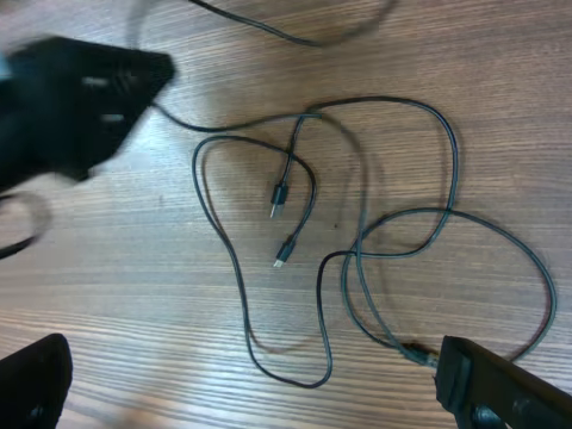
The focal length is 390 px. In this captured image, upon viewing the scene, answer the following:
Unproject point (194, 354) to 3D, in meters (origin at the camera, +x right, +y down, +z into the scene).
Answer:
(-0.096, 0.147, 0.400)

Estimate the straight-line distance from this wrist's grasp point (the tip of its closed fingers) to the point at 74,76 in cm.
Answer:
17.2

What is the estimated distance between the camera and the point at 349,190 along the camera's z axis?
325 mm

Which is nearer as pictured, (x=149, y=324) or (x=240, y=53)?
(x=240, y=53)

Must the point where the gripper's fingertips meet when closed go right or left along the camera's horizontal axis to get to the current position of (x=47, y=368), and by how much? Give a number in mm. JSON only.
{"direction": "left", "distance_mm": 45}

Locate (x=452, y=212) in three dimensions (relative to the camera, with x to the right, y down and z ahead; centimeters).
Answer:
(12.8, -0.1, 30.8)

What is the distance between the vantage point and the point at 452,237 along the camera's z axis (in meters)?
0.313

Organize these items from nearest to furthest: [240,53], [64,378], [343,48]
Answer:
[64,378], [343,48], [240,53]

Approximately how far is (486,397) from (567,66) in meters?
0.278

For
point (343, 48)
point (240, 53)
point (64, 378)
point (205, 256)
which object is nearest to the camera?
point (64, 378)

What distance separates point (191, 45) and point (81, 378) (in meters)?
0.403

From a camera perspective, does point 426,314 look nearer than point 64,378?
No

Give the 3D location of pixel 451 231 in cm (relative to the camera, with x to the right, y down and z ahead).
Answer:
(12.9, 1.4, 31.2)

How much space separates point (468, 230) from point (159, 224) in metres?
0.278

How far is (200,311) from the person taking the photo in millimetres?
387

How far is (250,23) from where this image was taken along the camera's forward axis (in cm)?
31.7

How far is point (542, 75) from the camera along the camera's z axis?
10.85 inches

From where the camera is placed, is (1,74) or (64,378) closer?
(64,378)

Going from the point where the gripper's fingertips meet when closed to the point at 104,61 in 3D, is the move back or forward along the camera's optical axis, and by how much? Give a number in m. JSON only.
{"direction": "forward", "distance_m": 0.107}

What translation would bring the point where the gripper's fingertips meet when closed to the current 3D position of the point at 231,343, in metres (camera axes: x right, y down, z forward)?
(-0.048, 0.095, 0.291)

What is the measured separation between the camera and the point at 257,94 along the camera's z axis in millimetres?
328

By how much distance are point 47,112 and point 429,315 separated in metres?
0.309

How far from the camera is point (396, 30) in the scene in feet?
0.959

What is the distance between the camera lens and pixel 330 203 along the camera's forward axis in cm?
33.2

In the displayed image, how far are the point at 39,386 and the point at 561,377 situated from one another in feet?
1.207

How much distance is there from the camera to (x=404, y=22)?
0.289 m

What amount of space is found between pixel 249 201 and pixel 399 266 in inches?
5.52
